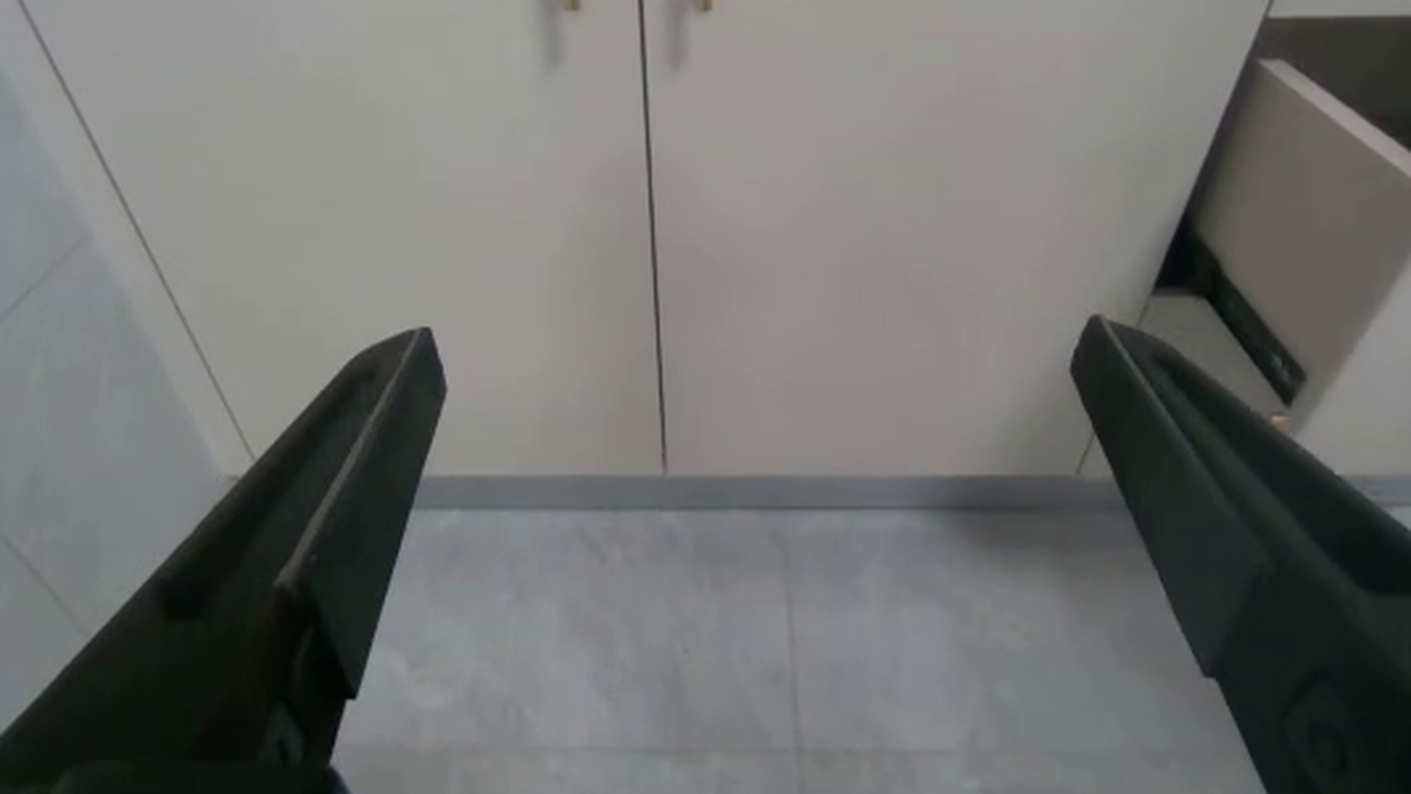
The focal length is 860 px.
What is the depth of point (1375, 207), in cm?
48.9
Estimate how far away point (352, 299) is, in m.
0.698
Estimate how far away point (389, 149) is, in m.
0.606
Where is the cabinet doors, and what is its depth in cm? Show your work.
Location: (916, 170)
Endpoints: (652, 189), (1188, 189)
Span in the image = 1188 - 652 = 536 px
Real span: about 40.2 cm
Distance = focal length * real span / span in the image = 860 * 40.2 / 536 = 64.5 cm
